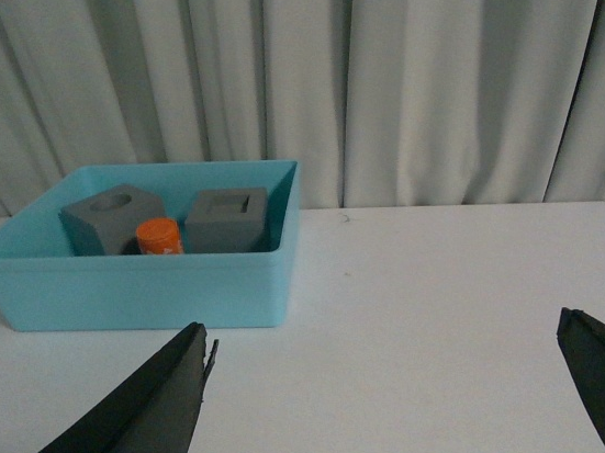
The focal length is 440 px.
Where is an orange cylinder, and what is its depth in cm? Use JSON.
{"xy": [157, 234], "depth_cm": 48.5}
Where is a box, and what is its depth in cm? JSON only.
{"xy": [33, 239], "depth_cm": 50.9}
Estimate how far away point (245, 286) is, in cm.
43.7
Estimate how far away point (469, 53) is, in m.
0.582
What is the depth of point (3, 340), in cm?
46.7
